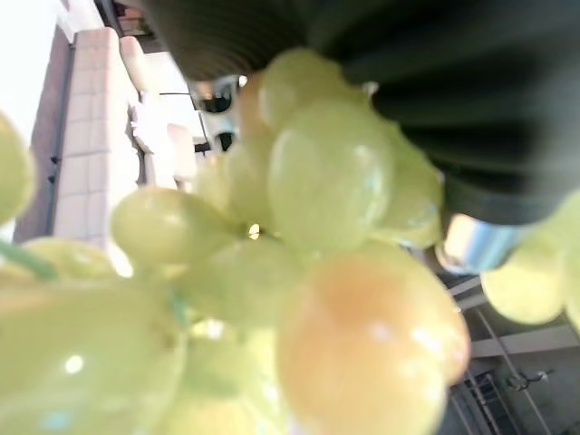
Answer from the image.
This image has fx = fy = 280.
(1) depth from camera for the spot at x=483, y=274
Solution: 8.1 cm
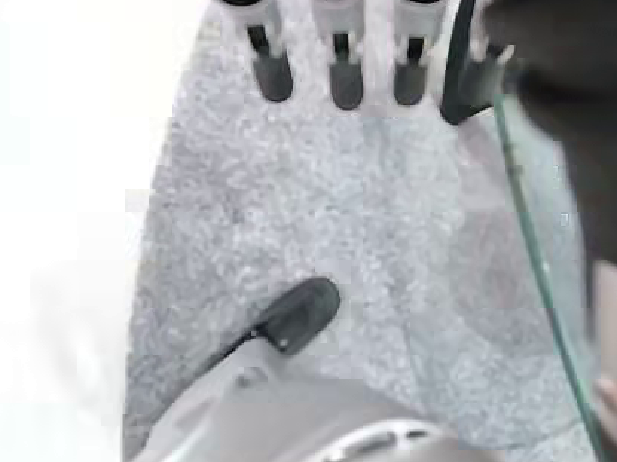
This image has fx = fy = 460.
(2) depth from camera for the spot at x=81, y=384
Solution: 60.9 cm
